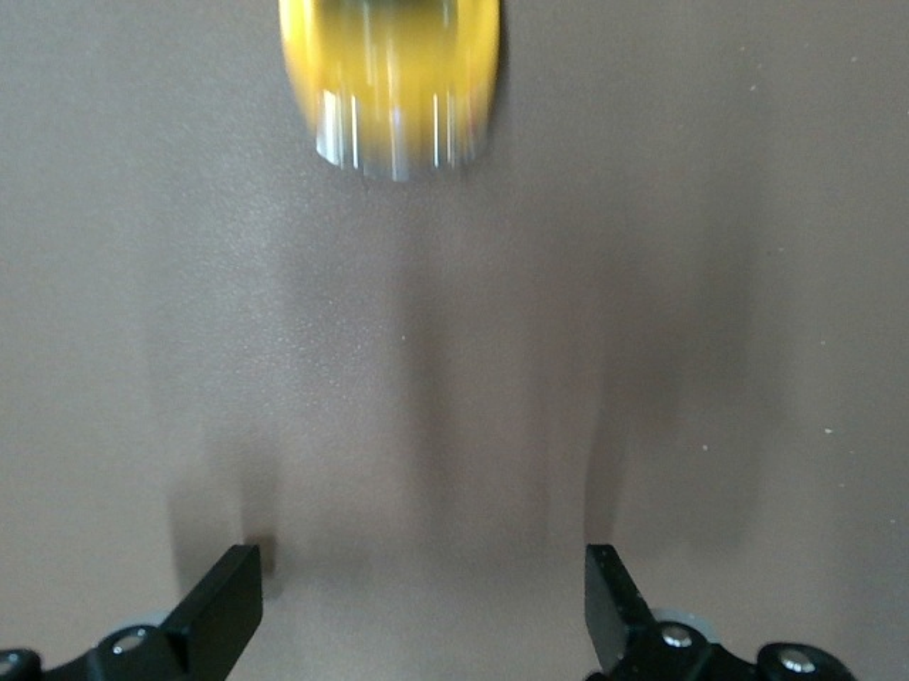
Question: How big is the sideways gap from the hand to the car at column 391, row 85, and which way, in mm?
Answer: Left: 6 millimetres.

Question: Which way in the onboard image, up or down, gets the tool pointing at the car at column 391, row 85?
Answer: Up.

